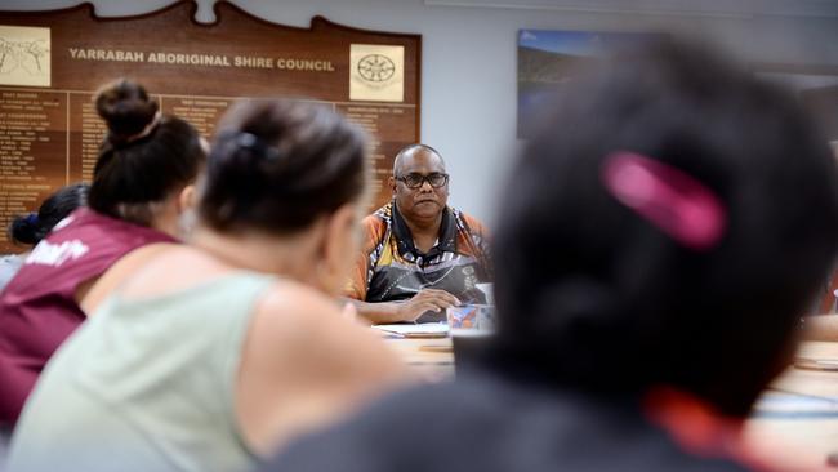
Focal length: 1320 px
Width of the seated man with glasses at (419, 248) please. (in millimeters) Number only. 494
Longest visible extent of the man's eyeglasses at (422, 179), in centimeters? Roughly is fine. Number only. 15
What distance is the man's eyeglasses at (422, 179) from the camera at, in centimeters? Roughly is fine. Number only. 386
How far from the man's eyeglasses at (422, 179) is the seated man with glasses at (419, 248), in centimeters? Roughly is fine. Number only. 21
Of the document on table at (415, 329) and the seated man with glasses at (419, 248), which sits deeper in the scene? seated man with glasses
